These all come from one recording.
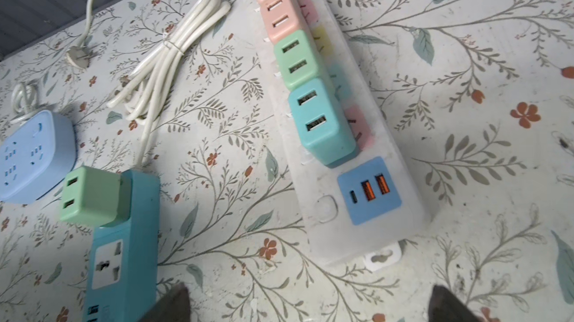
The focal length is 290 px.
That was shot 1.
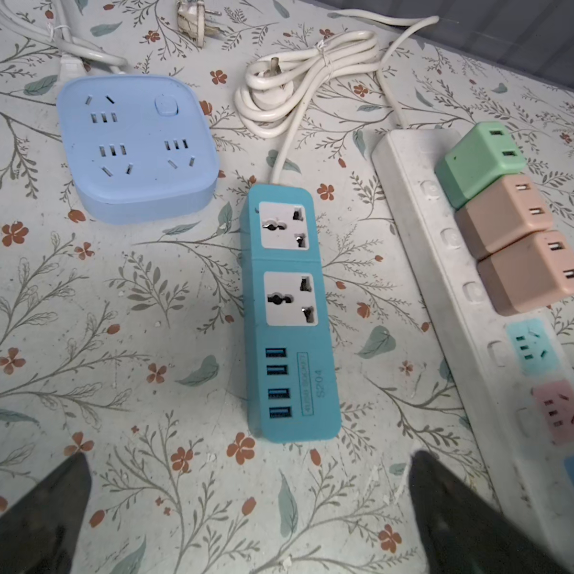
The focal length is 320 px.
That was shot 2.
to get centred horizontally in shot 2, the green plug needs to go left.
